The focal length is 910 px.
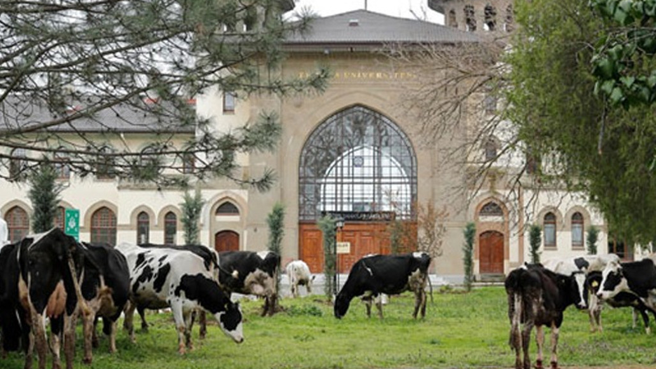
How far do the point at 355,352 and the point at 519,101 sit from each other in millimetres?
8991

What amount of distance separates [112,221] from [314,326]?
36.8 meters

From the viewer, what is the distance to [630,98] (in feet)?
22.2

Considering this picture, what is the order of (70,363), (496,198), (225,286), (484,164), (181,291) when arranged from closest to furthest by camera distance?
(70,363), (181,291), (225,286), (484,164), (496,198)

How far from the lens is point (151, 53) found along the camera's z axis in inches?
475

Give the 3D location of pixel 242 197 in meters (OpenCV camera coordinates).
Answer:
(-4.82, 0.72, 51.98)

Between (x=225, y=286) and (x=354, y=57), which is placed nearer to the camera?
(x=225, y=286)

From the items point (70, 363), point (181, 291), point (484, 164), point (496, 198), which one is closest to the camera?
point (70, 363)

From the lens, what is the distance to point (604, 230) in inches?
2081

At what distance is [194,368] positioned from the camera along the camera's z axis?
13.0 m

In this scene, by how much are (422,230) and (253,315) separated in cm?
2554

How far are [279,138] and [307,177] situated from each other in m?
38.1

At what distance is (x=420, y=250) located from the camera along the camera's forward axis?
40582mm

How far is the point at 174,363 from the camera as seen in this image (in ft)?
44.3

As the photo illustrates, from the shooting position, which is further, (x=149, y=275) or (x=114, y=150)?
(x=149, y=275)

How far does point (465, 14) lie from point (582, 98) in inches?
1415

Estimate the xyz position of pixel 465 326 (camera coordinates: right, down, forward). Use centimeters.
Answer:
(317, 329, 2107)

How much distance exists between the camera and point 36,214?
26615mm

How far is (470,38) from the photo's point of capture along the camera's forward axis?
43.4m

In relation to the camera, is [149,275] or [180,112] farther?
[149,275]

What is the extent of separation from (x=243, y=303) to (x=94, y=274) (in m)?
16.2

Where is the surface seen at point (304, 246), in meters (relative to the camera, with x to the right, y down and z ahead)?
(-1.30, 3.42, 50.82)

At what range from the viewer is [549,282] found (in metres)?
13.0
